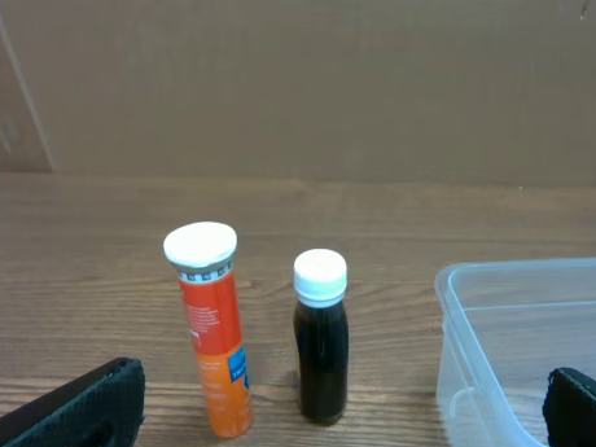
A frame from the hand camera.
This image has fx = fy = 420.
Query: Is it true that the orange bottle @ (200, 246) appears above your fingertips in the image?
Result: yes
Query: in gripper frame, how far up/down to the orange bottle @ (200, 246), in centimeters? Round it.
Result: 2 cm down
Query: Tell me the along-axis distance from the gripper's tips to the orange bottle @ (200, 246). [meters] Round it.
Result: around 0.10 m
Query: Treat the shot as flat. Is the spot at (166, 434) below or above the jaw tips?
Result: below
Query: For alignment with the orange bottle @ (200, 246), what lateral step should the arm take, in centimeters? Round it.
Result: 7 cm to the left
